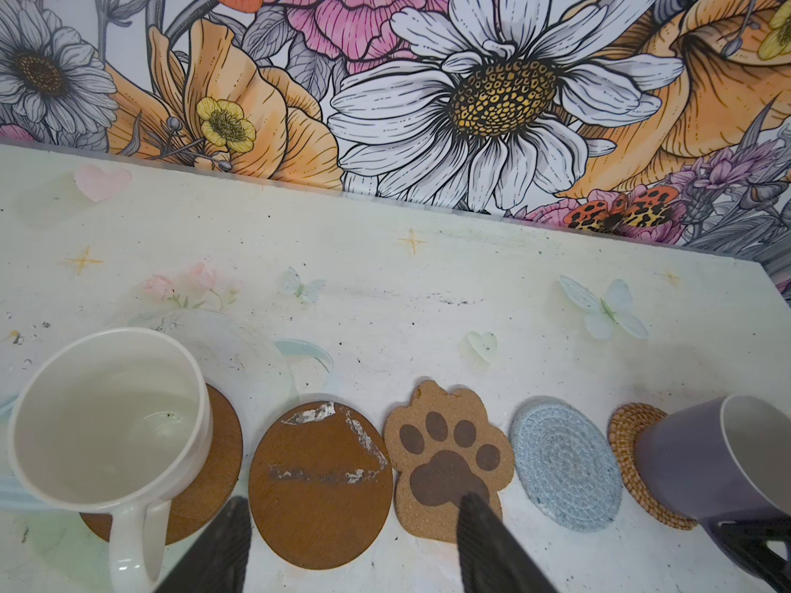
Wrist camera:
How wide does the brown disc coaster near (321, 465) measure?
4.2 in wide.
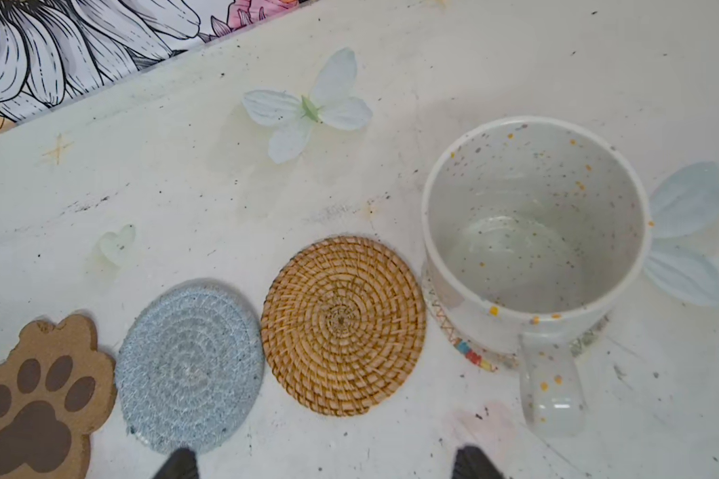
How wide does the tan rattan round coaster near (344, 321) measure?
4.1 in wide.
